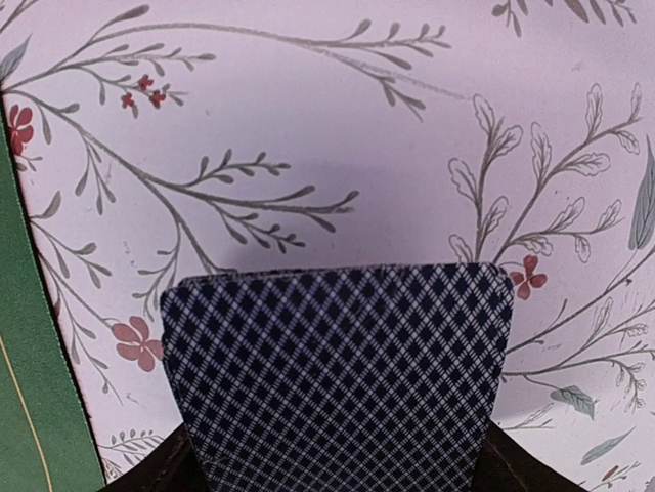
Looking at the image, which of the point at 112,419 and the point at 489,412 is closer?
the point at 489,412

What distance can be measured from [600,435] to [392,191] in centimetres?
14.0

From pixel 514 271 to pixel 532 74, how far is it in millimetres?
51

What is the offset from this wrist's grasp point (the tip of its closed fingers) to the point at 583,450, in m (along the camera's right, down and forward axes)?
(0.108, 0.036, 0.010)

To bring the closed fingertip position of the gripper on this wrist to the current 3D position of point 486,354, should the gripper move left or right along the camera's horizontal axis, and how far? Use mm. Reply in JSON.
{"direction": "right", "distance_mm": 29}

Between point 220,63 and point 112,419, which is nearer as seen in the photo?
point 220,63

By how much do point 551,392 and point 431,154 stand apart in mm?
88

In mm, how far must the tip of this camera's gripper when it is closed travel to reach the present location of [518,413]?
62

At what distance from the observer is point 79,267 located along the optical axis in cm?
8.2

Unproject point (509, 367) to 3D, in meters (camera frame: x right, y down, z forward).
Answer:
(0.053, 0.037, 0.090)

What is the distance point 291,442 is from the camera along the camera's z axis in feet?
0.201

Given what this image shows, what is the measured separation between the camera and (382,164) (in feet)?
0.249

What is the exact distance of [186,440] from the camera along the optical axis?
65 millimetres

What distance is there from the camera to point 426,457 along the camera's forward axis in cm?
6.5

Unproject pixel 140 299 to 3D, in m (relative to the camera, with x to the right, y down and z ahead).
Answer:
(-0.051, 0.015, 0.084)

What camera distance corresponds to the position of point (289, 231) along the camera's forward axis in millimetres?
80

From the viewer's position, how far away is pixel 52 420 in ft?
0.315

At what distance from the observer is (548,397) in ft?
0.308

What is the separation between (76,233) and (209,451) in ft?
0.220

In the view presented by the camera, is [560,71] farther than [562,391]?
No

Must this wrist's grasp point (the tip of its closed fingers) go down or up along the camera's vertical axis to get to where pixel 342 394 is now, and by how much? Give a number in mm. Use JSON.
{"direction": "up", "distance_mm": 25}

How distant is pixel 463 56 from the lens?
69 mm

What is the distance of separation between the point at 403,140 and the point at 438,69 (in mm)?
19

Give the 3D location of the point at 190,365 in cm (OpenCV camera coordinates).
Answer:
(-2.5, 2.2, 5.6)

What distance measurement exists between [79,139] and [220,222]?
0.153 ft
